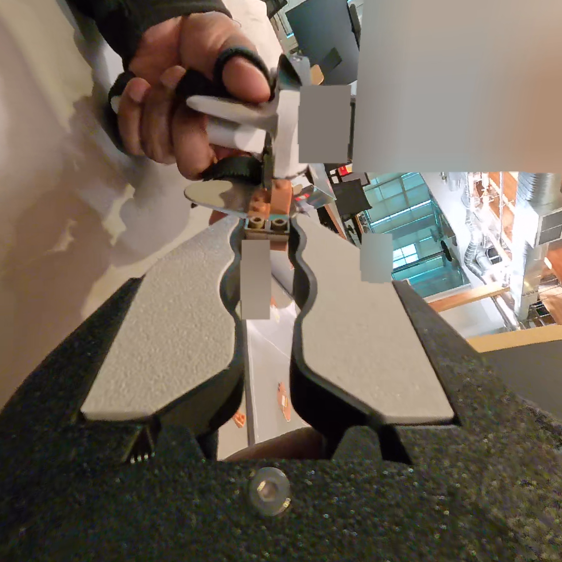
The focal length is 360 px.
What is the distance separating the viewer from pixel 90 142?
0.201 m

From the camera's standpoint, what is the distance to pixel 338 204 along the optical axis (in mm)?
3477

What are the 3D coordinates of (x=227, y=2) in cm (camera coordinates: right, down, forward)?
(-7.4, -38.3, 44.9)

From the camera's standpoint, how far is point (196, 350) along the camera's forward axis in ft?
0.250

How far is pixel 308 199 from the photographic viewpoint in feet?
1.913

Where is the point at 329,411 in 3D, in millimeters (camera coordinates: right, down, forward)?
(9, 25, 73)

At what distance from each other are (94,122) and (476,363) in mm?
236

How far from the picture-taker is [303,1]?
14.189 ft

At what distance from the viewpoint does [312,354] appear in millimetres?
77

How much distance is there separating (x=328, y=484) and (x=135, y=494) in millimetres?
27

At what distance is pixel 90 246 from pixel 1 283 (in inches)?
2.01

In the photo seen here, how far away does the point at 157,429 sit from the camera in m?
0.065

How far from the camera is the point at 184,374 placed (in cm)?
7.1

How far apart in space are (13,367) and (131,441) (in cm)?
9.7

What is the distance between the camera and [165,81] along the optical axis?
0.663 feet

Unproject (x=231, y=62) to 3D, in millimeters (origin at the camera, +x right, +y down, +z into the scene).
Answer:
(-27, -116, 176)

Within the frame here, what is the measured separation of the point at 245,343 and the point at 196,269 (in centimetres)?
20.3

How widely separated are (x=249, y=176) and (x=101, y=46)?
0.542ft
